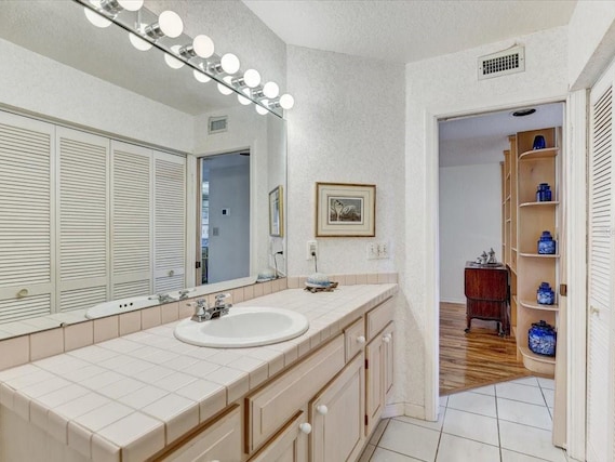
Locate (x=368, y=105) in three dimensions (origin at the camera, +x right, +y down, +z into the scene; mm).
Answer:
(394, -814, 2158)

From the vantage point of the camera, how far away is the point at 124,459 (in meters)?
0.57

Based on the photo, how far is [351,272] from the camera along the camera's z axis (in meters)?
2.13

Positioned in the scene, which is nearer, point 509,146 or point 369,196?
point 369,196

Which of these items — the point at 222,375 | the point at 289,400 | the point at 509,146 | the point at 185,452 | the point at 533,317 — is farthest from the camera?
the point at 509,146

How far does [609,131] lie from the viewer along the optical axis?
4.80ft

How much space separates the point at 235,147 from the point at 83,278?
36.1 inches

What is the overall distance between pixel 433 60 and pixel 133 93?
1.78 meters

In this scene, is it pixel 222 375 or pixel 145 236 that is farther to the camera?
pixel 145 236

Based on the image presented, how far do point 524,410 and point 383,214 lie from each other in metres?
1.64

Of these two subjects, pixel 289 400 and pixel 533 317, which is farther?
pixel 533 317

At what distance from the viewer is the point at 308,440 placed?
1.15 m

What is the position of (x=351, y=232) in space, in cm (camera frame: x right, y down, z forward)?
(28, 1, 213)

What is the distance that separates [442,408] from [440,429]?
25 centimetres

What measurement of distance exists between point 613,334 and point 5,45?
7.69 feet

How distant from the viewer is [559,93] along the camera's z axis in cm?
179

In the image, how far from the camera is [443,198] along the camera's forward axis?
547 cm

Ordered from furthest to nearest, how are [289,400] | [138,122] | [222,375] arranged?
1. [138,122]
2. [289,400]
3. [222,375]

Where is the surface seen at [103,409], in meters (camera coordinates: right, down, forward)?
(-0.42, 0.36, 0.68)

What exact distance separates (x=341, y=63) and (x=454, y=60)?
2.29 ft

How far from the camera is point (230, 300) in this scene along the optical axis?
5.24ft

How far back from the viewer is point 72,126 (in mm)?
1069

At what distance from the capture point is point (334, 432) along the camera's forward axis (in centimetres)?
134
